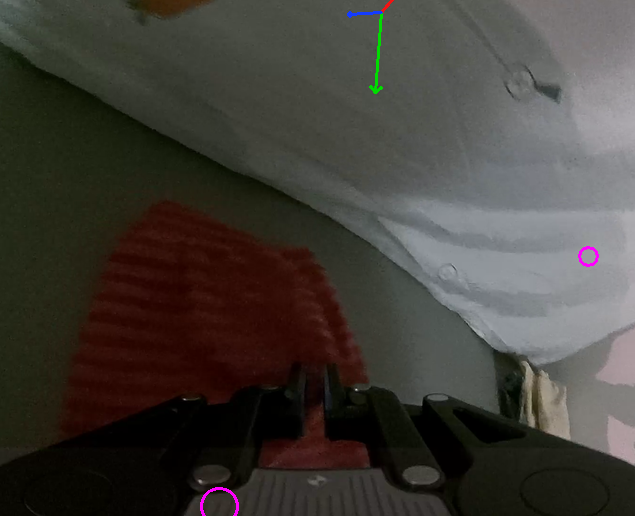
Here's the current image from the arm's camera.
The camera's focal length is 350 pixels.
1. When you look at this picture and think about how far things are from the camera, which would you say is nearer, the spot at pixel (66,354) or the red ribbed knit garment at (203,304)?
The spot at pixel (66,354)
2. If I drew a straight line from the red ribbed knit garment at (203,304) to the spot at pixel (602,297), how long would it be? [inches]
23.7 inches
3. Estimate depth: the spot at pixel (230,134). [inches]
12.7 inches
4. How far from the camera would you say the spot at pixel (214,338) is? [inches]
9.8 inches
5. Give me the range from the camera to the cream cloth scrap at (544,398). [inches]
19.5 inches
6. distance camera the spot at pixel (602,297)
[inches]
18.0 inches
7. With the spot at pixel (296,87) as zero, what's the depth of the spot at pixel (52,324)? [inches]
-2.9 inches
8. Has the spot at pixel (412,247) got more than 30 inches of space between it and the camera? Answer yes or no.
No
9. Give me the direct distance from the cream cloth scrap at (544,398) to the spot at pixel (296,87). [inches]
24.0 inches
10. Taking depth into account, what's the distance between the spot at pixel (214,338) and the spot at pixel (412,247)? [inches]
11.8 inches
